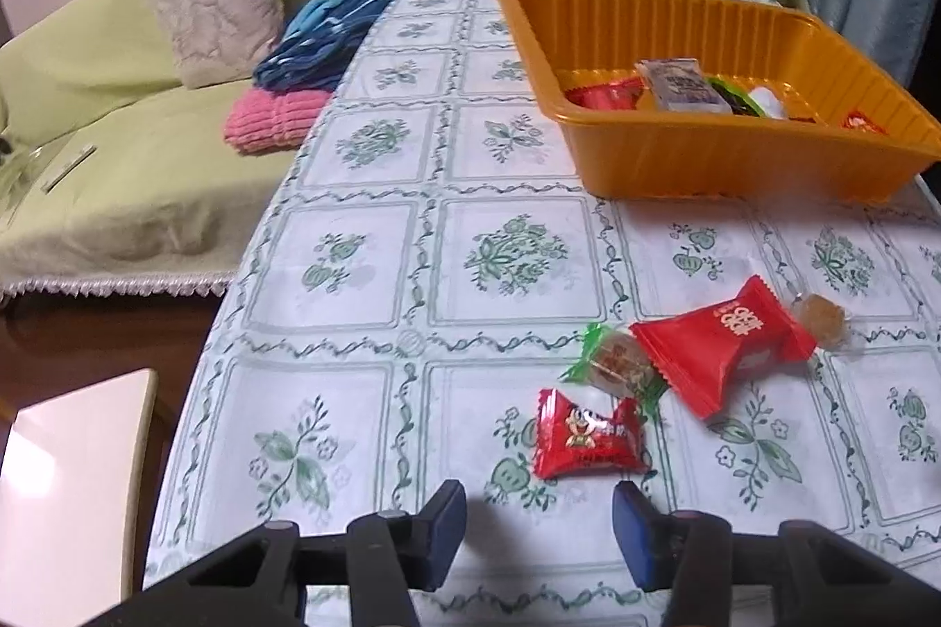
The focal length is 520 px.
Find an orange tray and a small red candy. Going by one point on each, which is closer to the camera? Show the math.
Orange tray: at (764, 158), depth ~ 23.3 cm
Small red candy: at (588, 435), depth ~ 17.3 cm
Depths: 17.3 < 23.3
Closer to the camera: small red candy
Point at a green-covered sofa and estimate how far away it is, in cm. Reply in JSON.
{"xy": [124, 156], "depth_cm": 94.1}
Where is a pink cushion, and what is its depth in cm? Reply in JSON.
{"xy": [275, 121], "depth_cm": 81.4}
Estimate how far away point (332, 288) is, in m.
0.22
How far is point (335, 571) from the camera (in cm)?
9.2
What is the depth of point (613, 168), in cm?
23.5
